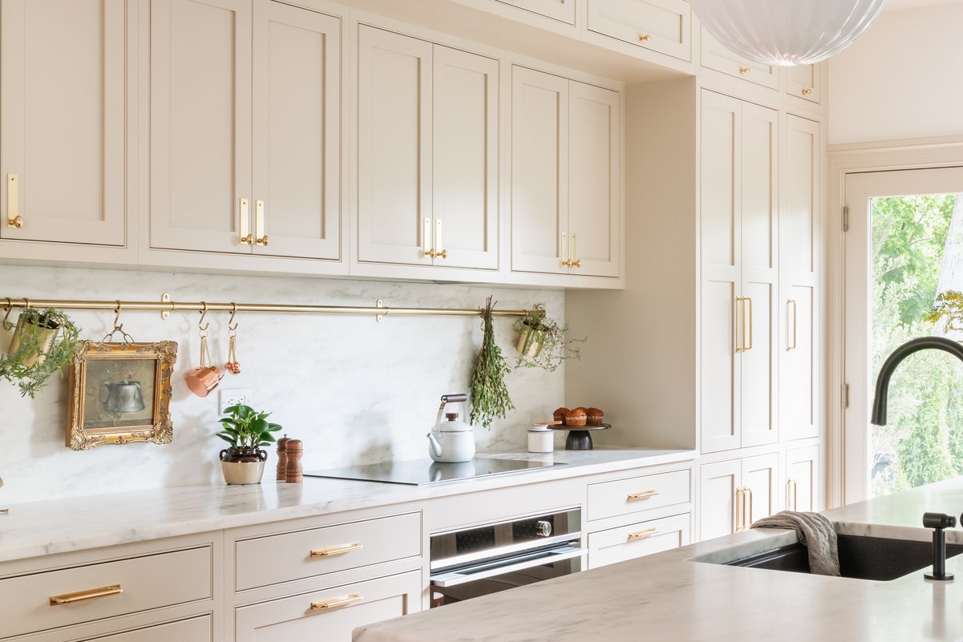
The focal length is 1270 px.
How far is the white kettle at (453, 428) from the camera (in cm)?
423.8
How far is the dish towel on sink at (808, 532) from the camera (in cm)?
272.3
